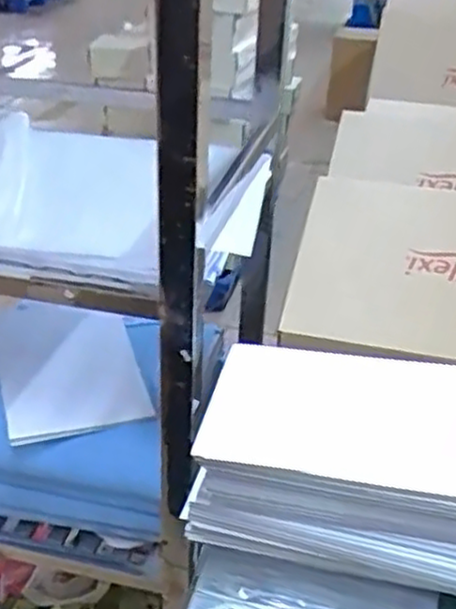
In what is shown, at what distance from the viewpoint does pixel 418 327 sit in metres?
1.127

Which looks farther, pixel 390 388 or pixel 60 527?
pixel 60 527

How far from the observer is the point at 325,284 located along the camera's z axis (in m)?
1.175

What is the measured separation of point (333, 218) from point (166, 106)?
47.5cm

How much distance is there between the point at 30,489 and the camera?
974 millimetres

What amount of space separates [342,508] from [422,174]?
0.613m

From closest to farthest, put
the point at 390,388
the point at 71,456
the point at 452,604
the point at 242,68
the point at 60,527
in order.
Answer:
the point at 452,604
the point at 390,388
the point at 71,456
the point at 60,527
the point at 242,68

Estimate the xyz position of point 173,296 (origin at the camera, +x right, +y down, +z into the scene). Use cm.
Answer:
(-5.5, -0.7, 73.8)

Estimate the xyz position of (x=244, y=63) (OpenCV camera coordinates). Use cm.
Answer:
(4.9, -72.7, 236.7)

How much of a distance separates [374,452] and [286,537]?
209 millimetres

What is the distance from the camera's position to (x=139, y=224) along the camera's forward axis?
103.0 cm

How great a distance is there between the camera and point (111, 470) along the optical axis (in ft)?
3.038

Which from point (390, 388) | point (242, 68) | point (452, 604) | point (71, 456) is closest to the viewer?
point (452, 604)

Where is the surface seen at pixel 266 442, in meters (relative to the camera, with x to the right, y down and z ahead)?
(0.048, 0.172, 0.893)

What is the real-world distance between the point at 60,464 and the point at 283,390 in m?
0.319

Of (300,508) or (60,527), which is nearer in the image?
(300,508)

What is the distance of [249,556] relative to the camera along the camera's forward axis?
728 millimetres

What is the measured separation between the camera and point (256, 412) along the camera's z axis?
34.59 inches

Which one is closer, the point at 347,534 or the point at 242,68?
the point at 347,534

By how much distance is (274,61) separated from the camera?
1099mm

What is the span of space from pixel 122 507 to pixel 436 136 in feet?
2.540

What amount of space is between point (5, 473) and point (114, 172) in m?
0.452

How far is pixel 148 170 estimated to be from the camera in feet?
3.500
